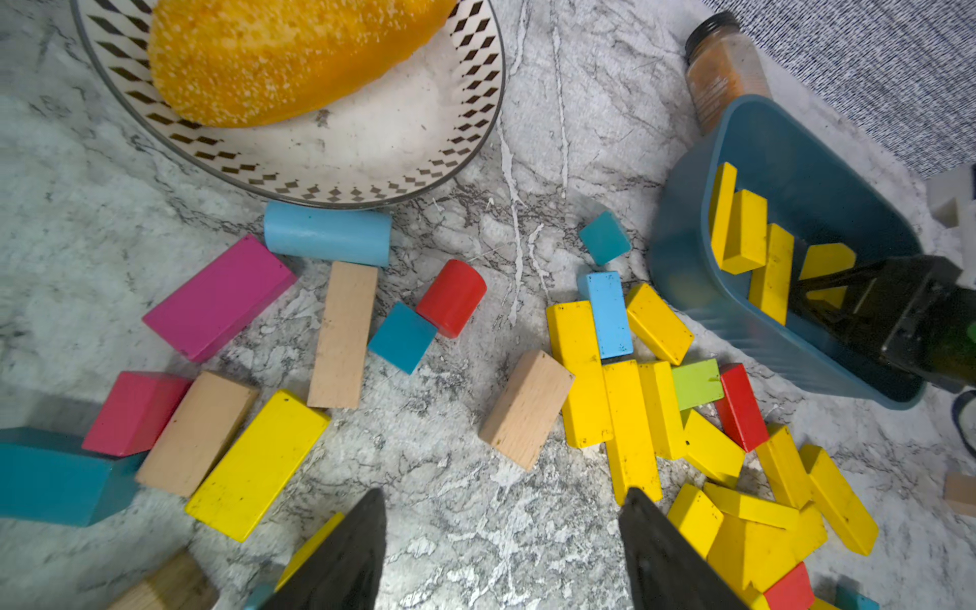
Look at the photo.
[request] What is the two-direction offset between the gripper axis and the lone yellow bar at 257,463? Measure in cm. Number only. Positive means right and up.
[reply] [-11.6, -4.7]
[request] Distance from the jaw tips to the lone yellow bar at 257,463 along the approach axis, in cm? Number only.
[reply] 5.3
